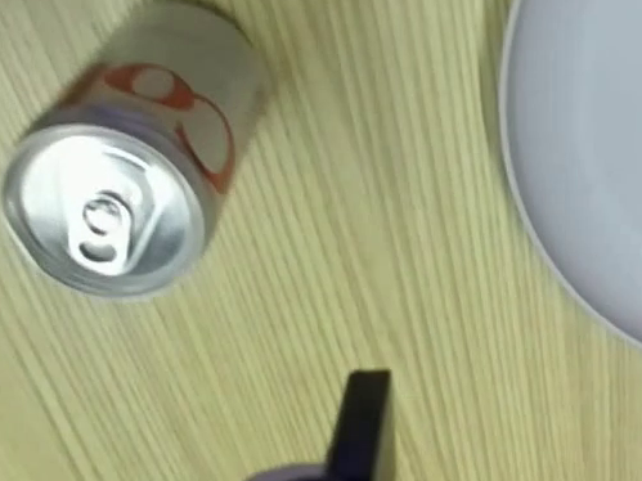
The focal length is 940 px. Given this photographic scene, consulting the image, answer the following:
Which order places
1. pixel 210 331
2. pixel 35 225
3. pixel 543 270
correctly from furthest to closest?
pixel 210 331
pixel 543 270
pixel 35 225

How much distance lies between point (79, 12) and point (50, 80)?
2.9 cm

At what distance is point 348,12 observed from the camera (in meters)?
0.340

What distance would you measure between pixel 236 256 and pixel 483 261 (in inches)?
3.98

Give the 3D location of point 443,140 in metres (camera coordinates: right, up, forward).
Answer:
(0.047, 0.038, 0.359)

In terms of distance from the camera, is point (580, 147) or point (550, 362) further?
point (550, 362)

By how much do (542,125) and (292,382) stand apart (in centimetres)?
16.4

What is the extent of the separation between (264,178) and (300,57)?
0.170 ft

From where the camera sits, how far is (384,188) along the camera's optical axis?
1.221ft

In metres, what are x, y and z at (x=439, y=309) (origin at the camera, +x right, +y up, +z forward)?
(0.050, -0.029, 0.394)

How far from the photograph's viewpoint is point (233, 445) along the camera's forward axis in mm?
445

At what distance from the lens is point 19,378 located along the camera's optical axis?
443mm

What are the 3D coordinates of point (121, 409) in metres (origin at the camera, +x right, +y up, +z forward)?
(-0.089, -0.078, 0.445)

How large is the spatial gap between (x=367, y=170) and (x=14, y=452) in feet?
0.742

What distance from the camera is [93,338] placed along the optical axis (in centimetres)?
42.7

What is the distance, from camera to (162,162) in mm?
258

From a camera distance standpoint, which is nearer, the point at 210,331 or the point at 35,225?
the point at 35,225

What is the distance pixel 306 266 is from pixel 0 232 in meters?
0.124

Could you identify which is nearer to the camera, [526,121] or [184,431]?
[526,121]

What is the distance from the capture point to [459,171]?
0.363 meters

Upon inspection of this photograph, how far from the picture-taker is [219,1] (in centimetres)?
34.6

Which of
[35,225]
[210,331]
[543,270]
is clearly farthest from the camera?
[210,331]

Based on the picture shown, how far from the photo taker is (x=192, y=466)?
0.455 metres
